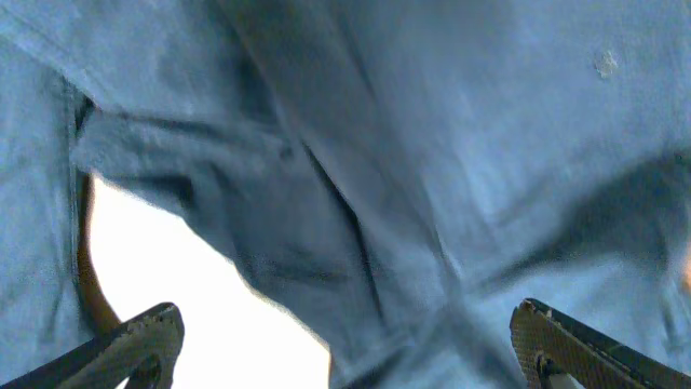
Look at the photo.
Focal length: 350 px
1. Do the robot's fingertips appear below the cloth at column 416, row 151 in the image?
Yes.
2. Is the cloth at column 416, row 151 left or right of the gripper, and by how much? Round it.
Right by 5 centimetres.
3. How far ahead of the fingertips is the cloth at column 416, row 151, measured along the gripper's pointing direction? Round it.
About 17 centimetres.
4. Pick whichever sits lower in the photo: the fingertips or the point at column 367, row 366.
The point at column 367, row 366.
